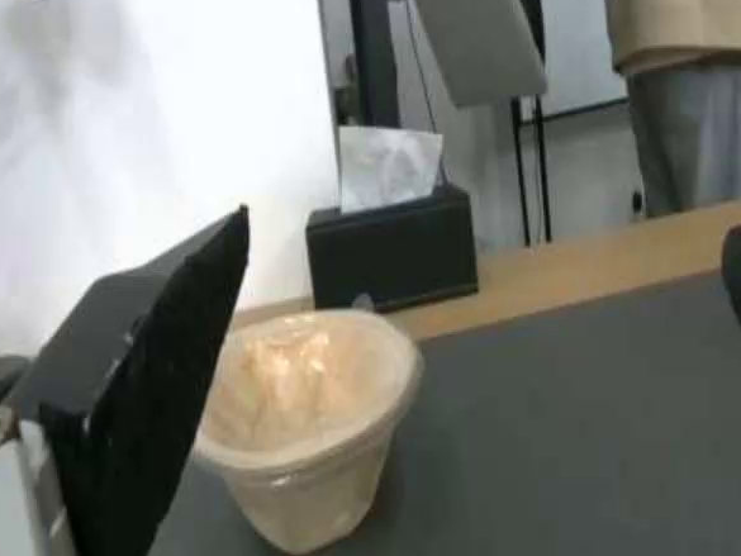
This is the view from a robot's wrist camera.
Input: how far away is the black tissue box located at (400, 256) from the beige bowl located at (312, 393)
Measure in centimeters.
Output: 28.6 cm
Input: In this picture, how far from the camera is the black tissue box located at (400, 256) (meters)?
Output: 0.737 m
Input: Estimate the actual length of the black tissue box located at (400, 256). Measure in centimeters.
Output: 19.6 cm
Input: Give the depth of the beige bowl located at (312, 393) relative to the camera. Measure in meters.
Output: 0.466 m
